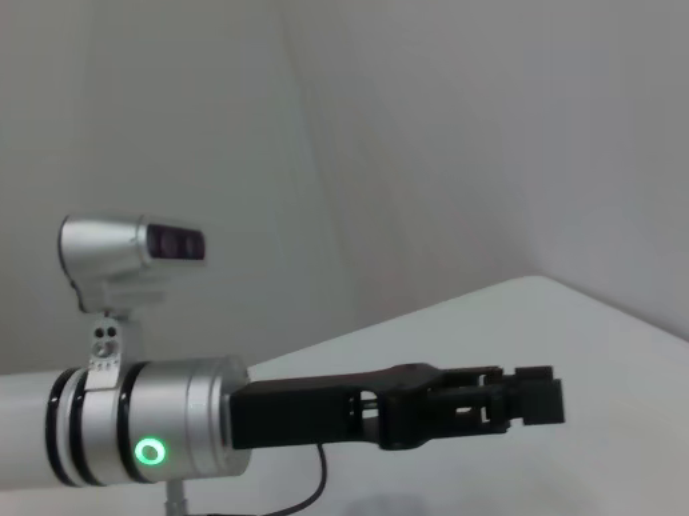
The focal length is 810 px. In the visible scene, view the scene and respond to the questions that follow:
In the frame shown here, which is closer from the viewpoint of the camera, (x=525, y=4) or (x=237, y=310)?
(x=525, y=4)

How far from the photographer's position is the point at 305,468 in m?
0.565

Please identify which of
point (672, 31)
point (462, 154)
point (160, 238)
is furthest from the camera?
point (462, 154)

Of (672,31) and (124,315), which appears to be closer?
(124,315)

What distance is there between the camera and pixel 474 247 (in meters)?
0.843

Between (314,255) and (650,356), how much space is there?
518 mm

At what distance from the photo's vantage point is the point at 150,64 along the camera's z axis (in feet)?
2.985

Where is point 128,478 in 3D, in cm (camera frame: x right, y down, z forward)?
(-8.5, 8.7, 32.4)

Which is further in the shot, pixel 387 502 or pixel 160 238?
pixel 387 502

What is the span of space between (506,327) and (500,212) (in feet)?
0.429

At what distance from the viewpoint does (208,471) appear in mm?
318

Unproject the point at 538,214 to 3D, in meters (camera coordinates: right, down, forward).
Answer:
(0.174, -0.040, 0.721)

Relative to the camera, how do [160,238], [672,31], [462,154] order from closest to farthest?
[160,238]
[672,31]
[462,154]

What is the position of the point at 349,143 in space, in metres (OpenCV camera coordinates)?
(0.006, -0.148, 1.040)

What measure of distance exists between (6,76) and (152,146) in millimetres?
165

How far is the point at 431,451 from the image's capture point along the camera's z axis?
546mm

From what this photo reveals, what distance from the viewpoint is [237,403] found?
31.2 cm

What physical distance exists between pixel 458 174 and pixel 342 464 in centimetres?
36.5

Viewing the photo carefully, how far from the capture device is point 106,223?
0.319m

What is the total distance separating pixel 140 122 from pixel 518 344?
0.507 meters

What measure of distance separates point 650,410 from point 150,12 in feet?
2.180

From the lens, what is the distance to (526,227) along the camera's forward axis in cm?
74.5

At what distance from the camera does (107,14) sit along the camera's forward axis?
0.882 metres
